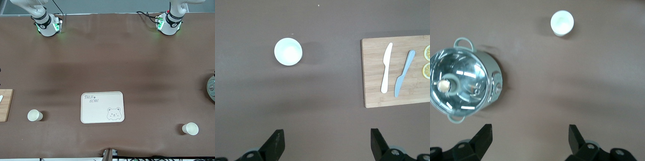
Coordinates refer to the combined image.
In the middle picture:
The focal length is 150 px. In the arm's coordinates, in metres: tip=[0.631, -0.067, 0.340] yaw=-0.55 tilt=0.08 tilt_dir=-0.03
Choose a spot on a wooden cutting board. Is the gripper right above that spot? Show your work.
Wooden cutting board: at (374, 70)
Where the gripper would land: (326, 87)
Offset right in the picture ≈ 0.164 m
Offset up in the picture ≈ 0.057 m
Picture right, in the arm's axes = (cos(yaw), sin(yaw)) = (cos(-0.55), sin(-0.55)) = (0.853, -0.523)
Picture up, in the arm's axes = (-sin(yaw), cos(yaw)) = (0.523, 0.853)
Move = offset right × picture right + offset up × picture up = 0.164 × (0.853, -0.523) + 0.057 × (0.523, 0.853) = (0.170, -0.037) m
Target = tip + move = (0.631, -0.067) + (0.170, -0.037) = (0.801, -0.104) m
Distance to move = √(0.170² + (-0.037)²) = 0.174 m
Lined up (within 0.02 m)? 0.174 ≥ 0.02, so no
